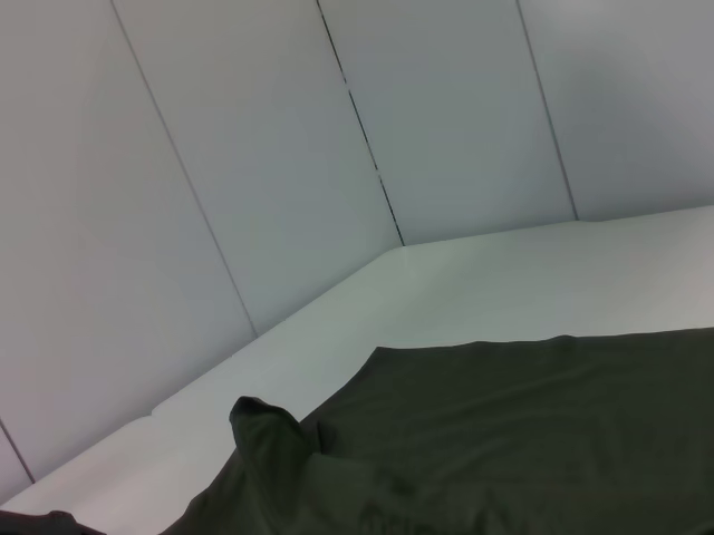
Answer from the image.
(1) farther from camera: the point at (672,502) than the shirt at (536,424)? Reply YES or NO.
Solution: NO.
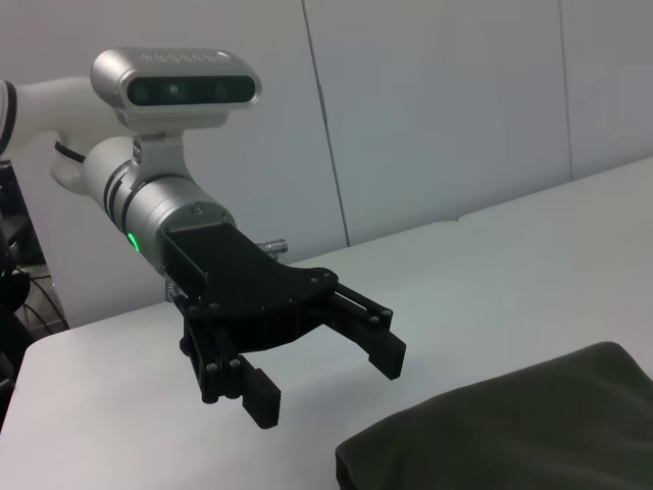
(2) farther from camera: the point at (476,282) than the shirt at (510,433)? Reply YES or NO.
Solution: YES.
